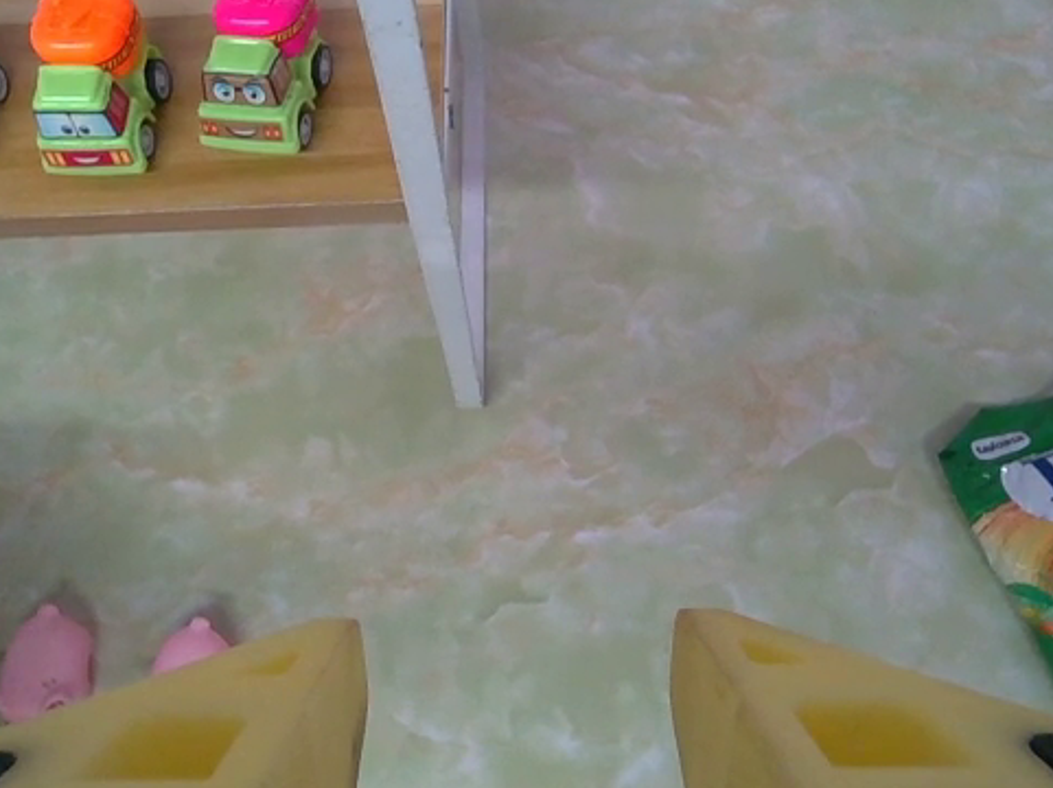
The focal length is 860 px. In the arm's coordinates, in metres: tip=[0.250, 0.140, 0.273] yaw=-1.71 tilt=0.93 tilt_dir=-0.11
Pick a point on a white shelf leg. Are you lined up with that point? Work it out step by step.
White shelf leg: pixel (401, 79)
Spot straight below the gripper: (555, 743)
Error right in the picture ≈ -0.025 m
Error up in the picture ≈ 0.131 m
Picture right, in the arm's axes = (cos(yaw), sin(yaw)) = (cos(-1.71), sin(-1.71)) = (-0.139, -0.990)
Picture up, in the arm's axes = (-sin(yaw), cos(yaw)) = (0.990, -0.139)
Move = error right × picture right + error up × picture up = -0.025 × (-0.139, -0.990) + 0.131 × (0.990, -0.139) = (0.133, 0.007) m
New position = tip + move = (0.250, 0.140) + (0.133, 0.007) = (0.383, 0.147) m
Length of the move = √(0.133² + 0.007²) = 0.133 m
Lined up (within 0.02 m)? 0.133 ≥ 0.02, so no
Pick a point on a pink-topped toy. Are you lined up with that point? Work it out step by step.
Pink-topped toy: pixel (178, 646)
Spot straight below the gripper: (555, 743)
Error right in the picture ≈ -0.141 m
Error up in the picture ≈ 0.035 m
Picture right, in the arm's axes = (cos(yaw), sin(yaw)) = (cos(-1.71), sin(-1.71)) = (-0.139, -0.990)
Picture up, in the arm's axes = (-sin(yaw), cos(yaw)) = (0.990, -0.139)
Move = error right × picture right + error up × picture up = -0.141 × (-0.139, -0.990) + 0.035 × (0.990, -0.139) = (0.054, 0.135) m
New position = tip + move = (0.250, 0.140) + (0.054, 0.135) = (0.304, 0.275) m
Length of the move = √(0.054² + 0.135²) = 0.145 m
Lined up (within 0.02 m)? 0.145 ≥ 0.02, so no
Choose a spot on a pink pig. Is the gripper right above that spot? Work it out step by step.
Pink pig: pixel (47, 670)
Spot straight below the gripper: (555, 743)
Error right in the picture ≈ -0.190 m
Error up in the picture ≈ 0.027 m
Picture right, in the arm's axes = (cos(yaw), sin(yaw)) = (cos(-1.71), sin(-1.71)) = (-0.139, -0.990)
Picture up, in the arm's axes = (-sin(yaw), cos(yaw)) = (0.990, -0.139)
Move = error right × picture right + error up × picture up = -0.190 × (-0.139, -0.990) + 0.027 × (0.990, -0.139) = (0.053, 0.184) m
New position = tip + move = (0.250, 0.140) + (0.053, 0.184) = (0.303, 0.324) m
Length of the move = √(0.053² + 0.184²) = 0.191 m
Lined up (within 0.02 m)? 0.191 ≥ 0.02, so no
